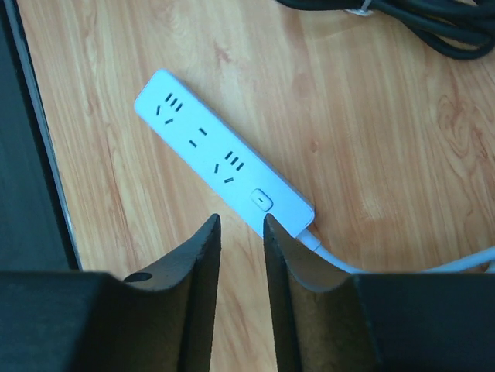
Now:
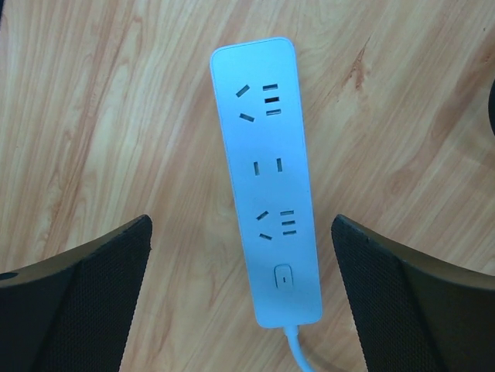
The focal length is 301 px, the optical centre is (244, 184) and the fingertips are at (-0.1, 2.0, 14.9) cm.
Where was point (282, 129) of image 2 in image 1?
[189, 111]
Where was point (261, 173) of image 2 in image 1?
[197, 144]
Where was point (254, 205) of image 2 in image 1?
[207, 165]
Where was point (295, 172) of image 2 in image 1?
[213, 128]
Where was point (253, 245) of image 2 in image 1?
[225, 191]
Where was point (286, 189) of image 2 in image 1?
[216, 141]
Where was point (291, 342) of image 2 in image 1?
[318, 252]
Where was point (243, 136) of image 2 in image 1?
[174, 132]
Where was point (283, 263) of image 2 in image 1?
[253, 189]
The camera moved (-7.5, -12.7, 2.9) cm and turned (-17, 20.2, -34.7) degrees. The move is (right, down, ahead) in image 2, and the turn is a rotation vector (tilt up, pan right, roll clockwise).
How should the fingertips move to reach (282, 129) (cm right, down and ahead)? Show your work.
Match in image 1: (189, 111)
Lens distortion: small
Corrected for the turn = (189, 111) rotated by (17, -20.2, 34.7) degrees = (156, -66)
Shift in y = -66 - 129 = -195 px
Pixels from centre = -66 - 184 = -250 px
Depth = (focal length × move down - pixels from centre × move ahead) / shift = (301 × (-12.7) - (-250) × 2.9) / (-195) = (-3822.7 - (-725)) / (-195) = -3097.7 / (-195) = 15.9 cm
Right of the camera = (x - centre x) × depth / focal length = (282 - 244) × 15.9 / 301 = 2.0 cm
Down from the camera = (y - centre y) × depth / focal length = (129 - 184) × 15.9 / 301 = -2.9 cm
Offset = (right, down, depth) - fingertips = (2.0, -2.9, 15.9) - (-0.1, 2.0, 14.9) = (2.1, -4.9, 1.0) cm
Between the fingers? no
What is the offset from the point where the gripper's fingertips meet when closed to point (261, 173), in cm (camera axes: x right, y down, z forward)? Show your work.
Match in image 1: (197, 144)
Lens distortion: small
Corrected for the turn = (197, 144) rotated by (17, -20.2, 34.7) degrees = (143, -20)
Shift in y = -20 - 173 = -193 px
Pixels from centre = -20 - 184 = -204 px
Depth = (focal length × move down - pixels from centre × move ahead) / shift = (301 × (-12.7) - (-204) × 2.9) / (-193) = (-3822.7 - (-591.6)) / (-193) = -3231.1 / (-193) = 16.7 cm
Right of the camera = (x - centre x) × depth / focal length = (261 - 244) × 16.7 / 301 = 0.9 cm
Down from the camera = (y - centre y) × depth / focal length = (173 - 184) × 16.7 / 301 = -0.6 cm
Offset = (right, down, depth) - fingertips = (0.9, -0.6, 16.7) - (-0.1, 2.0, 14.9) = (1.0, -2.6, 1.8) cm
Between the fingers? no
